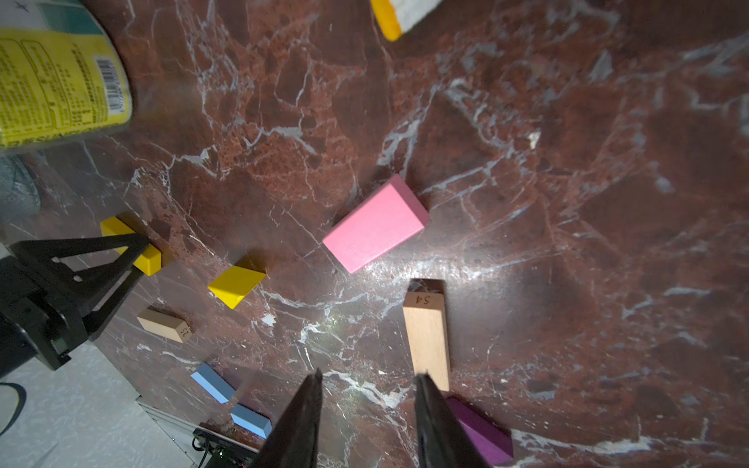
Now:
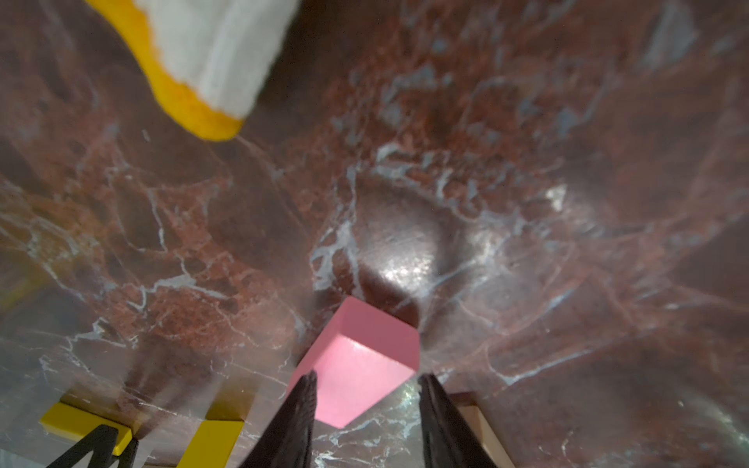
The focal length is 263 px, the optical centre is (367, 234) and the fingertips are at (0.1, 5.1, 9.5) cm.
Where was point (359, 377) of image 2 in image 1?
[381, 228]
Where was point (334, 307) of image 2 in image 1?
[382, 181]
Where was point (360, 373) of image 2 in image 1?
[384, 224]
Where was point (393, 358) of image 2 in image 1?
[414, 214]
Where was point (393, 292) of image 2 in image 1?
[424, 180]
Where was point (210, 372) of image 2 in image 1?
[266, 217]
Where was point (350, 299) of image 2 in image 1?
[397, 177]
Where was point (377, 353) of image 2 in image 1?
[406, 207]
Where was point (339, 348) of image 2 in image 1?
[380, 201]
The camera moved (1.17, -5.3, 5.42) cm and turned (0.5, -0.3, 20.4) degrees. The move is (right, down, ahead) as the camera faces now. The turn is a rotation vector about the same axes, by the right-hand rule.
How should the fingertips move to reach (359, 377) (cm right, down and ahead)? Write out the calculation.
Match in image 1: (381, 228)
Lens distortion: small
Corrected for the turn = (381, 228) rotated by (-0.5, 0.3, -20.4) degrees = (380, 226)
Shift in y = 226 - 377 = -151 px
Pixels from centre = 226 - 234 = -8 px
Depth = (focal length * move down - pixels from centre * move ahead) / shift = (263 * (-5.3) - (-8) * 5.42) / (-151) = (-1393.9 - (-43.36)) / (-151) = -1350.54 / (-151) = 8.9 cm
Right of the camera ≈ -0.3 cm
Down from the camera ≈ 4.6 cm
Offset = (right, down, depth) - fingertips = (-0.3, 4.6, 8.9) - (0.1, 5.1, 9.5) = (-0.4, -0.5, -0.6) cm
Between the fingers? yes
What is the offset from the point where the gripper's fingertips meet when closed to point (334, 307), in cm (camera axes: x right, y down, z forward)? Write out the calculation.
Match in image 1: (382, 181)
Lens distortion: small, but non-square pixels can throw off triangulation
Depth ≈ 9.6 cm
Right of the camera ≈ -1.2 cm
Down from the camera ≈ 2.5 cm
Offset = (right, down, depth) - fingertips = (-1.2, 2.5, 9.6) - (0.1, 5.1, 9.5) = (-1.3, -2.6, 0.1) cm
Between the fingers? no
